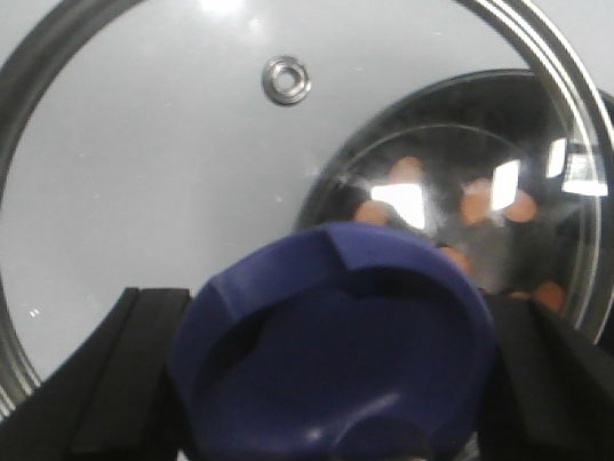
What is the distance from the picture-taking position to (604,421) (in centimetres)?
7.4

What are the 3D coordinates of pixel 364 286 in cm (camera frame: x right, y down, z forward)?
(0.8, 0.8, 8.3)

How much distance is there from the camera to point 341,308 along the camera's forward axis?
0.085m

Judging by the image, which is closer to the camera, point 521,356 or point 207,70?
point 521,356

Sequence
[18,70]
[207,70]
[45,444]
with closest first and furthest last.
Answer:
[45,444]
[18,70]
[207,70]

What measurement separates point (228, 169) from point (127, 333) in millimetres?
220

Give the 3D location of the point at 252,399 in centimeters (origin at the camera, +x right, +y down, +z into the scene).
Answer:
(-0.8, 2.6, 8.9)

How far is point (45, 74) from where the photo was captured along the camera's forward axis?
15.0 centimetres

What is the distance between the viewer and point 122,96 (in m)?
0.297

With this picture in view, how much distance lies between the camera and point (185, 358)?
84 mm

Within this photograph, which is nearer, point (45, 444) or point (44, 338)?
point (45, 444)

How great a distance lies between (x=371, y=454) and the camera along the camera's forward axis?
0.292ft

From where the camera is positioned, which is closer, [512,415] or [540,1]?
[512,415]

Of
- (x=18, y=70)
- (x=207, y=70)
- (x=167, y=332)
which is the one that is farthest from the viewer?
(x=207, y=70)

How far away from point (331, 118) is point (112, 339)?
235 mm

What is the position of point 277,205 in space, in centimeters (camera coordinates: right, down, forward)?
(-1.6, -1.4, 31.0)

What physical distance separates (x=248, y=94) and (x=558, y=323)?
0.791ft

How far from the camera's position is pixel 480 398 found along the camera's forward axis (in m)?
0.092

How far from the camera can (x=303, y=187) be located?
310mm

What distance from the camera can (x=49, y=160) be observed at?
296 mm

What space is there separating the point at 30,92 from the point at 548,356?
0.139 metres

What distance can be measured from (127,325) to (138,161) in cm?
22.2
